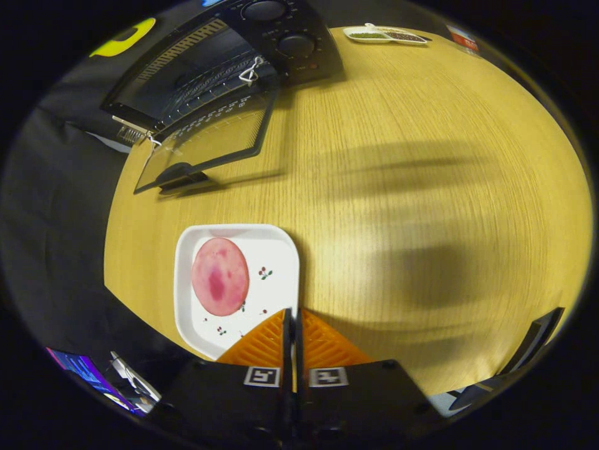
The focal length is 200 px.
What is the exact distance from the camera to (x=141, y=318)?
256 mm

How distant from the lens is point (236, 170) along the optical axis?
0.710 feet

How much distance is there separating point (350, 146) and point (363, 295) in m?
0.141

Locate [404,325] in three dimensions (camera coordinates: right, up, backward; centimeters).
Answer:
(7.7, -8.3, -11.8)

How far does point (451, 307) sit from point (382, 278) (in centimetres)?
6.2

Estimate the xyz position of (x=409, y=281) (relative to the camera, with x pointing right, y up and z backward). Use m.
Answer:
(0.078, -0.045, -0.125)

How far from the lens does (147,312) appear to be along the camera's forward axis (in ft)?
0.813

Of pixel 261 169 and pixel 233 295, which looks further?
pixel 261 169

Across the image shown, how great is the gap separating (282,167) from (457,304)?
0.666ft

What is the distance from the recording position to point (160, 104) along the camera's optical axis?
244 millimetres

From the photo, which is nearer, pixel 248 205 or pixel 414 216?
pixel 414 216

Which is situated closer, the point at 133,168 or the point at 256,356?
the point at 256,356

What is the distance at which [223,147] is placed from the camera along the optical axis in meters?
0.165

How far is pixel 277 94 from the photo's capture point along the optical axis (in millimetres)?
166

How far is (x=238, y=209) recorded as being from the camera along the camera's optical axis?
0.204 m

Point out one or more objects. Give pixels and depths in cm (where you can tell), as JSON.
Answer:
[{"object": "black toaster oven", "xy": [279, 37]}, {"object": "white square plate", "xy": [276, 246], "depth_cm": 16.9}, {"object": "small two-part dish", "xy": [385, 35]}, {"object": "wooden desk", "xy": [423, 188], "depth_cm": 13.2}]

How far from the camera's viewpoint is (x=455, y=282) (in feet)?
0.356

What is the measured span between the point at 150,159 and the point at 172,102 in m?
0.149
